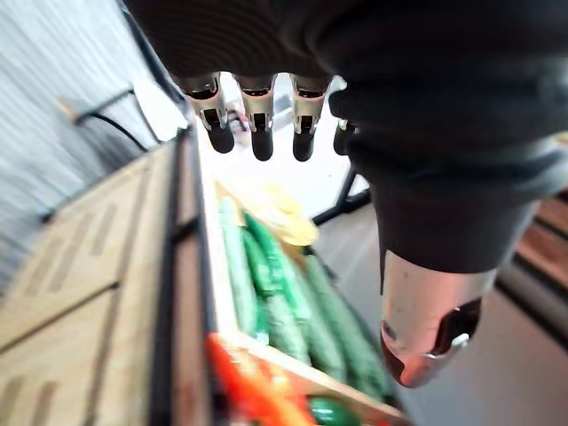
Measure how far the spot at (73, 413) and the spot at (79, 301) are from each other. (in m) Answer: 0.064 m
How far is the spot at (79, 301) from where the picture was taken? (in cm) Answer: 14.3 cm
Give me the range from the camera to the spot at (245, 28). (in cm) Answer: 6.1 cm
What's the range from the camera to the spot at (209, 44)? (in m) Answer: 0.065 m
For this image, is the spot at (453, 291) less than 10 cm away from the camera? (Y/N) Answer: Y
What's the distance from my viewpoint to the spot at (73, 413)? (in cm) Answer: 9.6 cm
